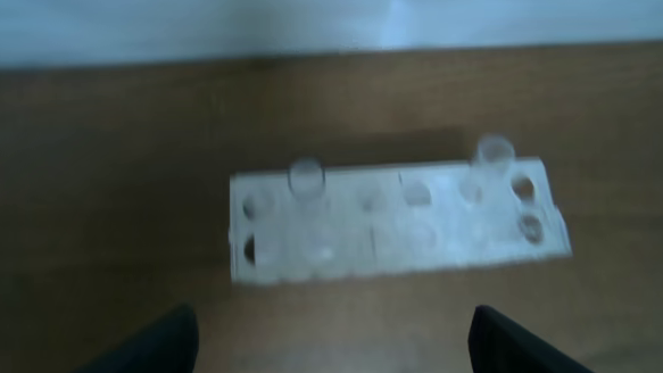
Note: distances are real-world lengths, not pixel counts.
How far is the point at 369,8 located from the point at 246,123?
0.439 feet

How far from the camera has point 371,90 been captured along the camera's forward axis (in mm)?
324

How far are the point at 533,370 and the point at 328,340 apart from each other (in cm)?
21.7

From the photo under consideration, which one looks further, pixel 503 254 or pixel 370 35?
pixel 370 35

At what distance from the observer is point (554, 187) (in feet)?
1.013

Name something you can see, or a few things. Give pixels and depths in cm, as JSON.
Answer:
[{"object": "white test tube rack", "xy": [395, 231], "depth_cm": 19.9}]

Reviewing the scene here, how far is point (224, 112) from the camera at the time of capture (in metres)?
0.310

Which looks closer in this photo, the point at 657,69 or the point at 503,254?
the point at 503,254

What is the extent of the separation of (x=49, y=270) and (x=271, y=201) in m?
0.195

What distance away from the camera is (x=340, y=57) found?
13.06 inches

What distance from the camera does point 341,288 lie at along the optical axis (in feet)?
0.905

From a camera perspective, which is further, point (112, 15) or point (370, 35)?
point (370, 35)

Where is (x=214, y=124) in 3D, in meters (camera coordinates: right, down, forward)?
(-0.097, -0.051, 0.306)

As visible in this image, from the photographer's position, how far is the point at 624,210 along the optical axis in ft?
1.005

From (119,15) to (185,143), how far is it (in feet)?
0.339

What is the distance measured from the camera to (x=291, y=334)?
26.4 centimetres

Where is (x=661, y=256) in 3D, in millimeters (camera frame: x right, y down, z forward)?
(269, 57, 297)

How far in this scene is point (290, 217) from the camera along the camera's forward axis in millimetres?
197
